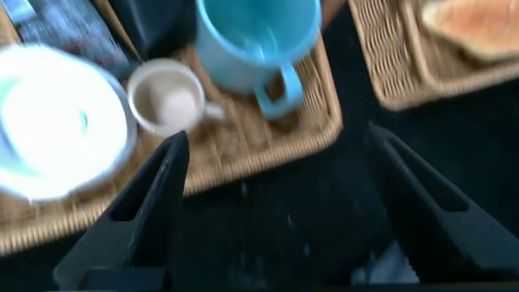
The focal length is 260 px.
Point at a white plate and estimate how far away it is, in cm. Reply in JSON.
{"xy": [56, 122], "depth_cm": 19.1}
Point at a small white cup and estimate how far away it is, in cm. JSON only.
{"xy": [166, 96], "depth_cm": 22.3}
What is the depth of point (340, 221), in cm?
26.9
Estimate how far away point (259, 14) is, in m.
0.21
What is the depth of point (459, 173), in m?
0.31
